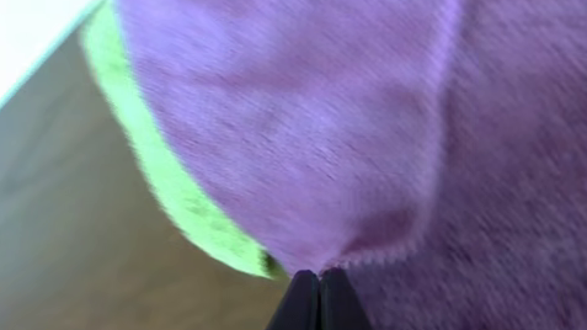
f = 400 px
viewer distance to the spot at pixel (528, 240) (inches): 3.8
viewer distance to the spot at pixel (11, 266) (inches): 11.4
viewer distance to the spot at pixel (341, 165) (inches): 4.3
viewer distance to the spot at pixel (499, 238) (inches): 3.9
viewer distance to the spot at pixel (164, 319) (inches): 7.1
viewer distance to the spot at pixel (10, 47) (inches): 14.4
